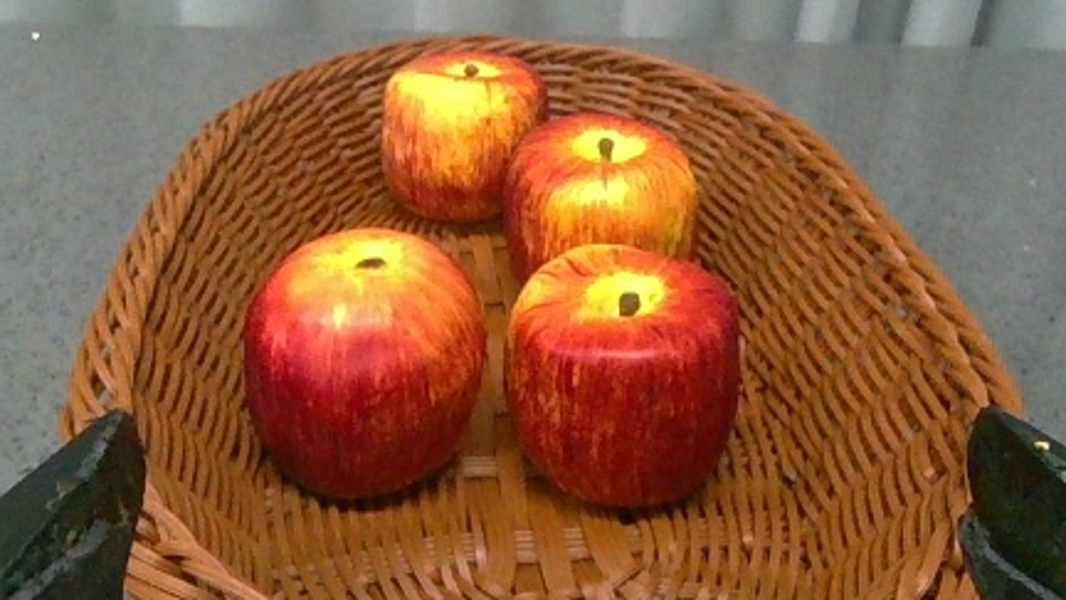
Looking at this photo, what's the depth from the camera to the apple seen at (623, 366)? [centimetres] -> around 24.8 centimetres
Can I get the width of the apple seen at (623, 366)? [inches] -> around 2.4 inches
